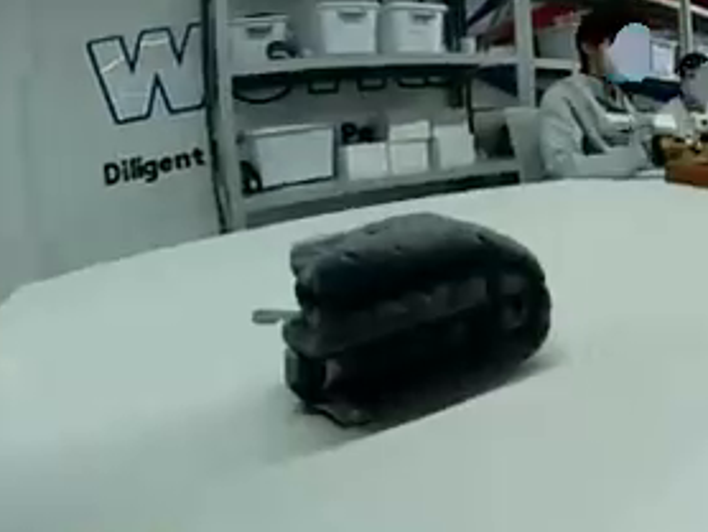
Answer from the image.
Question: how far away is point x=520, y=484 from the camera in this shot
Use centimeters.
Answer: 24.3

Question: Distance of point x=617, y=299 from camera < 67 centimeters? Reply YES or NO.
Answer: YES

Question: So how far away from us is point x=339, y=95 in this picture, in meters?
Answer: 2.891

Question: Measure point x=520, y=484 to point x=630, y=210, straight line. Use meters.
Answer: 0.824

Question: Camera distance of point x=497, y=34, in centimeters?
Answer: 306.3

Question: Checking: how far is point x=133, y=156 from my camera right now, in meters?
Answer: 2.529

